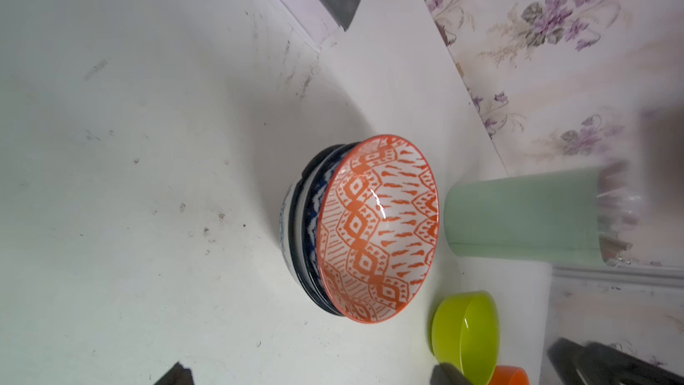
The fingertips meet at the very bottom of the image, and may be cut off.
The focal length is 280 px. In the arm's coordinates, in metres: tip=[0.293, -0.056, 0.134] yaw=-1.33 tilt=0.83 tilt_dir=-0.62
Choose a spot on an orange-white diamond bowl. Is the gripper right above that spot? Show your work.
Orange-white diamond bowl: at (378, 228)
Going straight down, the gripper lands at: (197, 302)
Error right in the image ≈ 0.130 m
Error up in the image ≈ 0.047 m
Image right, in the arm's axes = (cos(yaw), sin(yaw)) = (cos(-1.33), sin(-1.33)) = (0.238, -0.971)
Image up, in the arm's axes = (-sin(yaw), cos(yaw)) = (0.971, 0.238)
Move = error right × image right + error up × image up = 0.130 × (0.238, -0.971) + 0.047 × (0.971, 0.238) = (0.077, -0.115) m
New position = tip + move = (0.293, -0.056) + (0.077, -0.115) = (0.370, -0.171) m
Length of the move = √(0.077² + (-0.115)²) = 0.138 m
Lined up (within 0.02 m)? 0.138 ≥ 0.02, so no
